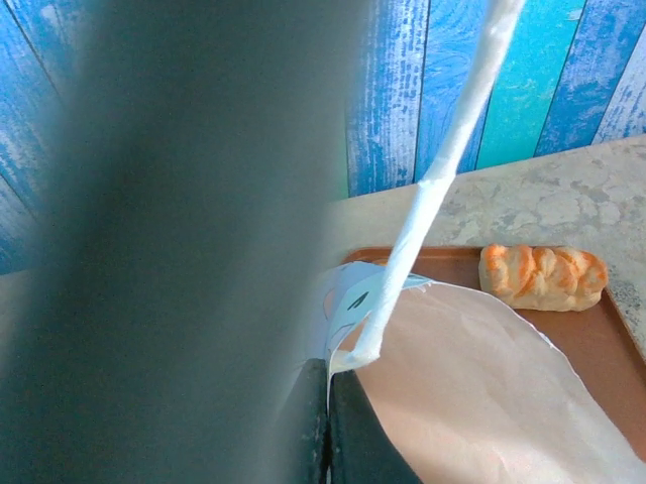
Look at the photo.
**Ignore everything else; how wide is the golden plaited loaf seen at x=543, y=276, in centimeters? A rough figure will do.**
6 cm

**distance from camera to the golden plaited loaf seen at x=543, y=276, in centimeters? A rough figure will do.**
37 cm

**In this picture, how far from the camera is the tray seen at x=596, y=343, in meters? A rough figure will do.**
0.36 m

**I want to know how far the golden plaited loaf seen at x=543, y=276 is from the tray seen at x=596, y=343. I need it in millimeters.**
77 mm

